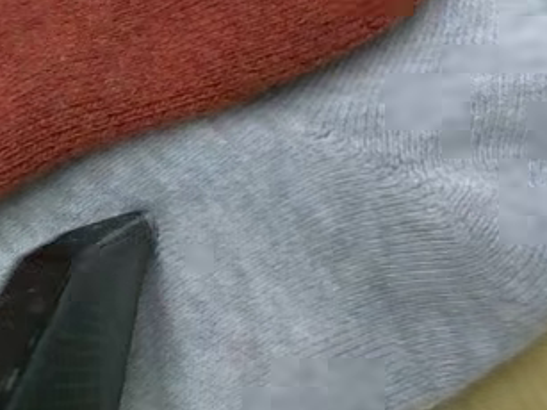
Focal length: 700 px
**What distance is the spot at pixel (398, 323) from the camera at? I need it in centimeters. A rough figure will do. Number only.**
10

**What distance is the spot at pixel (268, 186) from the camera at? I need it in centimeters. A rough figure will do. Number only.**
10

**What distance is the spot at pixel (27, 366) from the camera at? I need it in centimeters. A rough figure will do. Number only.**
7

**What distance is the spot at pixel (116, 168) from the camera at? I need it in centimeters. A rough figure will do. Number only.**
10

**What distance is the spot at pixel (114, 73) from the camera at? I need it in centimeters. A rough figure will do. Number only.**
10

